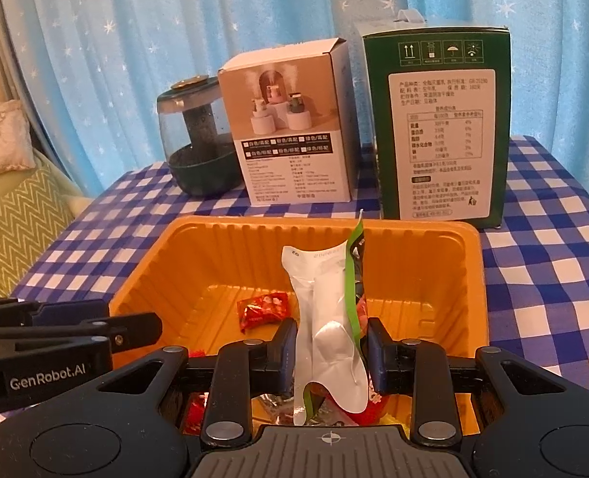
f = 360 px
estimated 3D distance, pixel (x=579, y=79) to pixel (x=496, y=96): 413 mm
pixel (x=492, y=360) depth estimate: 76 mm
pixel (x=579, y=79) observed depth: 447 mm
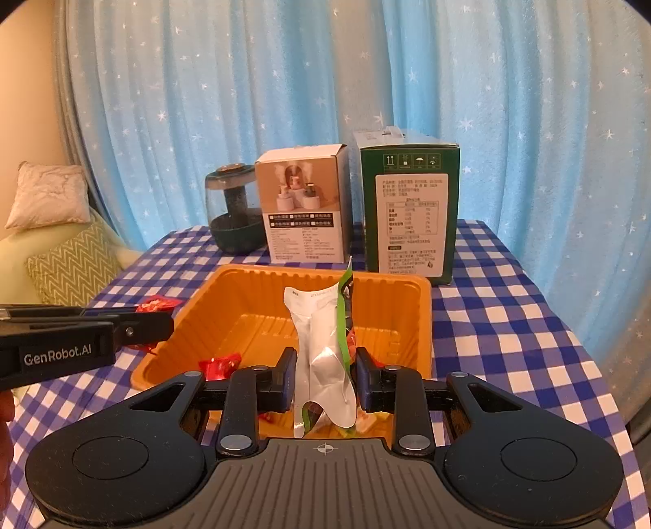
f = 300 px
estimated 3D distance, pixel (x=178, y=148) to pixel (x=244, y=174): 536 mm
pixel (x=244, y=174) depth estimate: 519 mm
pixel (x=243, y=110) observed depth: 704 mm
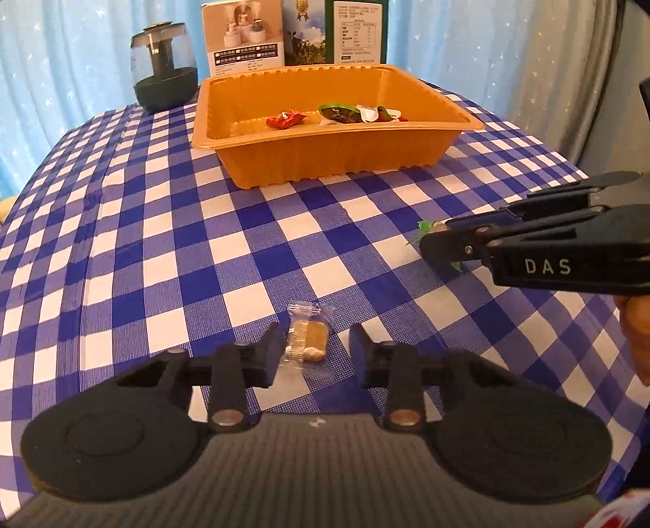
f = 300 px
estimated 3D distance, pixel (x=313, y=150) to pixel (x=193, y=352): 180 mm
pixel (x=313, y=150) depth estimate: 242 mm
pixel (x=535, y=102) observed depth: 845 mm
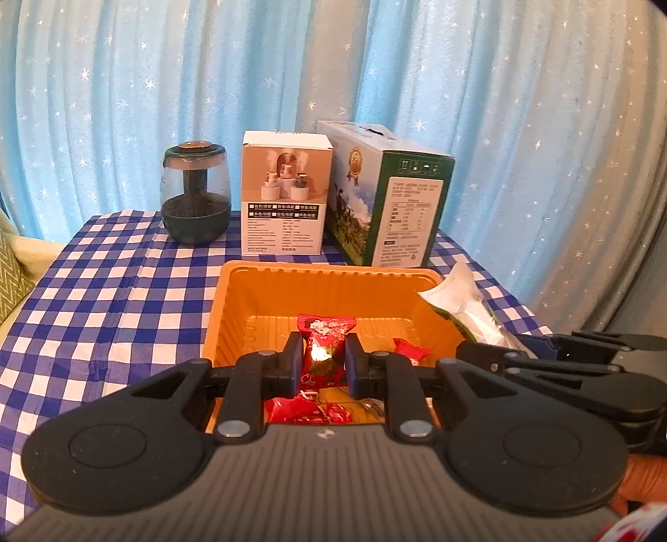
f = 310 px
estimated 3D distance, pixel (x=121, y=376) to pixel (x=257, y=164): 332 mm
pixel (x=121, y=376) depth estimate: 268 mm
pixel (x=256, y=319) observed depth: 372 mm
